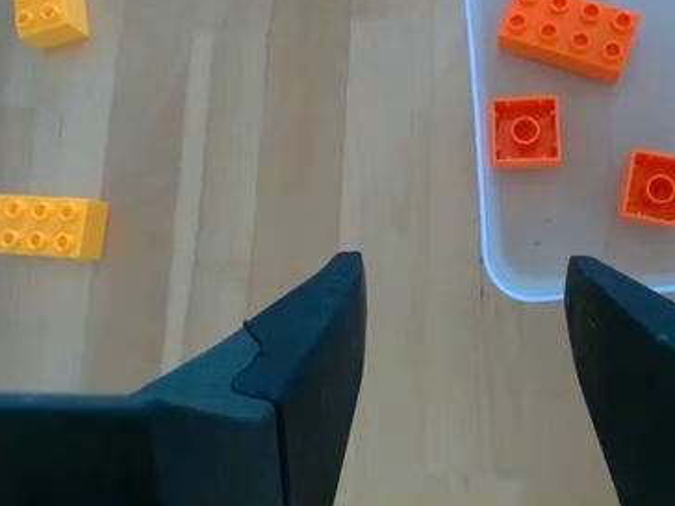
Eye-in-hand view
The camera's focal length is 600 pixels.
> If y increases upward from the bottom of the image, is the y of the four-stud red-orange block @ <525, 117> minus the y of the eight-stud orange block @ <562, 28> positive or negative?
Negative
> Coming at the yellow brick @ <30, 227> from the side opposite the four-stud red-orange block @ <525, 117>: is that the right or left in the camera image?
Left
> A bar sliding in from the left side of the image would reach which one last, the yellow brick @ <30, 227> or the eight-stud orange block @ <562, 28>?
The eight-stud orange block
